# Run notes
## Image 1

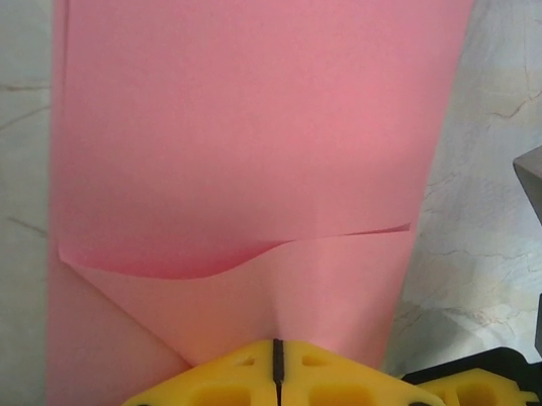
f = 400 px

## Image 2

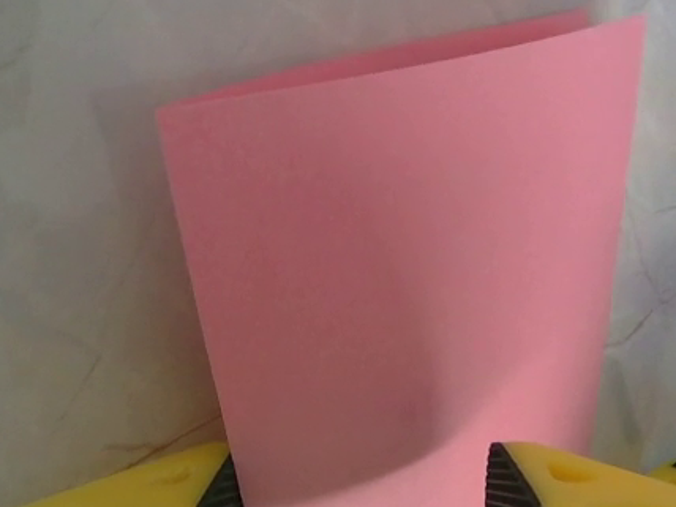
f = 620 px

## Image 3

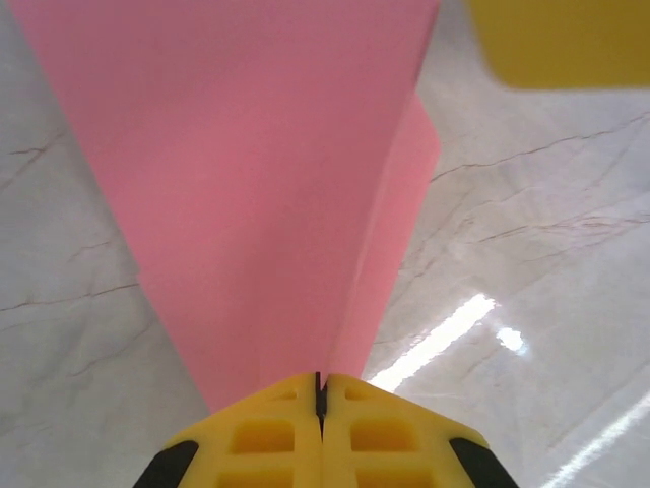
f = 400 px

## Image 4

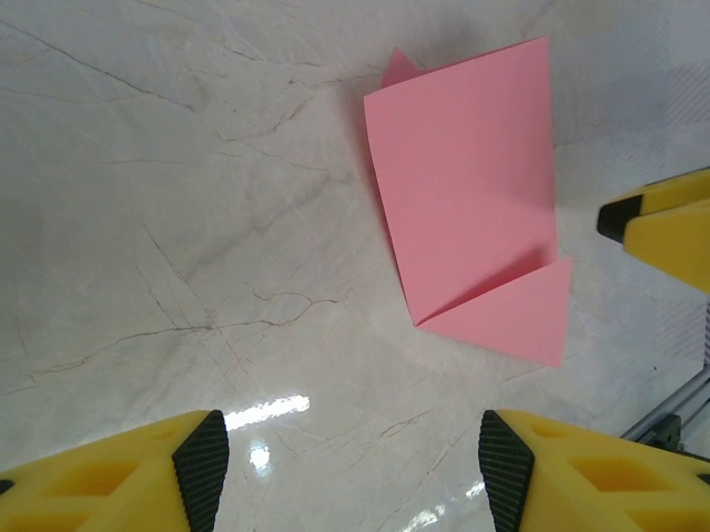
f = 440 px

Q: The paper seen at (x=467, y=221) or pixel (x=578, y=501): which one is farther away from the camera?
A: paper seen at (x=467, y=221)
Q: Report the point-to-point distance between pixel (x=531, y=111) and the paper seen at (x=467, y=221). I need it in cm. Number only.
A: 5.6
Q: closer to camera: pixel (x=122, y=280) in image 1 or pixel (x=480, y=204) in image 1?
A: pixel (x=122, y=280) in image 1
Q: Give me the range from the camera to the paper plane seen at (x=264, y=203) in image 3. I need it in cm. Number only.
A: 11.5
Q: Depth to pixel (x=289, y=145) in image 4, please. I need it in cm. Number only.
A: 15.4
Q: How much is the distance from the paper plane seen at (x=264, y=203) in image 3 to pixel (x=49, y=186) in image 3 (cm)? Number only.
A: 5.7
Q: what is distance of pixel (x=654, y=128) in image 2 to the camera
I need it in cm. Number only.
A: 14.1
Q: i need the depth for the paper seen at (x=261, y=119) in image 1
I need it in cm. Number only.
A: 7.6
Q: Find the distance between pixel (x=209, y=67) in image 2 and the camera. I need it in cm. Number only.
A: 8.0
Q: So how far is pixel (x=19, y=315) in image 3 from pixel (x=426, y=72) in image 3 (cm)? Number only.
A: 13.4
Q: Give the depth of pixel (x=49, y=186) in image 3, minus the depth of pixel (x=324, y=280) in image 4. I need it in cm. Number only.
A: -6.3
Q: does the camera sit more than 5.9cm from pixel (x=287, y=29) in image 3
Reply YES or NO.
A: YES.
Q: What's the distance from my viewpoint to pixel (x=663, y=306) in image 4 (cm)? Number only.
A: 44.9
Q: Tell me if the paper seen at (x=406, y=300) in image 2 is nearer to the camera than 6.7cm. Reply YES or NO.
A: NO.
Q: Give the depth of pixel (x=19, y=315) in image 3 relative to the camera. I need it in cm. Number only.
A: 10.2
